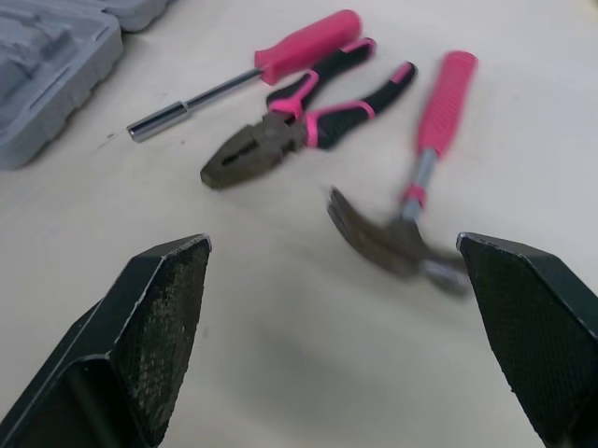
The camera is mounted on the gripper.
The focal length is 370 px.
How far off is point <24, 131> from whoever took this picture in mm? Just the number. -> 180
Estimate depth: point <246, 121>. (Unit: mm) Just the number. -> 226
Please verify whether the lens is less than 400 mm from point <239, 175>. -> yes
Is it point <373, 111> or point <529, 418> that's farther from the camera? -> point <373, 111>
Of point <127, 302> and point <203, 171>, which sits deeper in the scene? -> point <203, 171>
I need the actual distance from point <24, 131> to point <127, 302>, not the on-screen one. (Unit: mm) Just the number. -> 172
